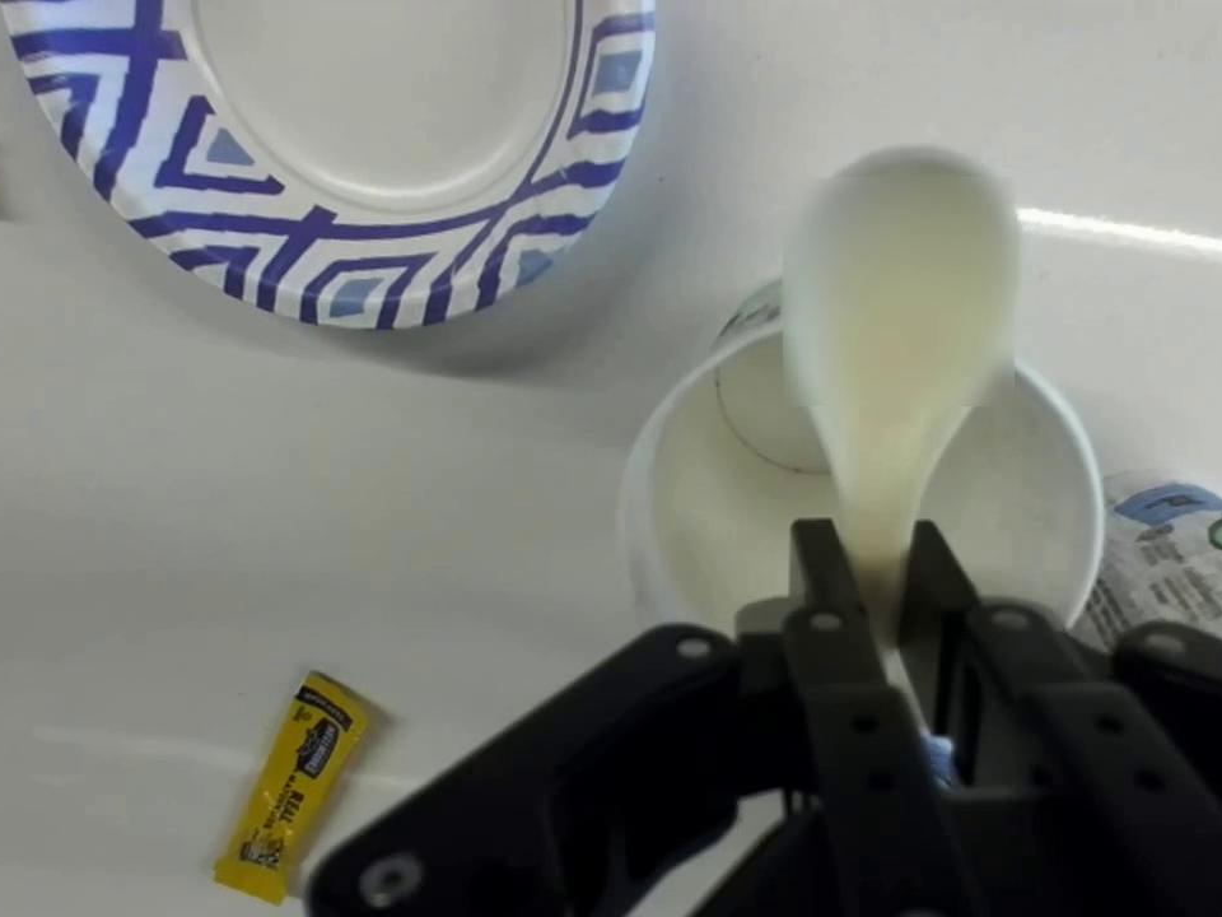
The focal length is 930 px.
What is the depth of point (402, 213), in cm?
25.7
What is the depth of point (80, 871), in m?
0.372
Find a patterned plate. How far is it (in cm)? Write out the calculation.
Pixel: (223, 135)
Edges: (78, 164), (623, 164)
Apparent size = 623 - 78 = 545 px
Real size ≈ 13.1 cm
Distance from the camera = focal length × real size / apparent size = 930 × 13.1 / 545 = 22.4 cm
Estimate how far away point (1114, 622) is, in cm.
22.6
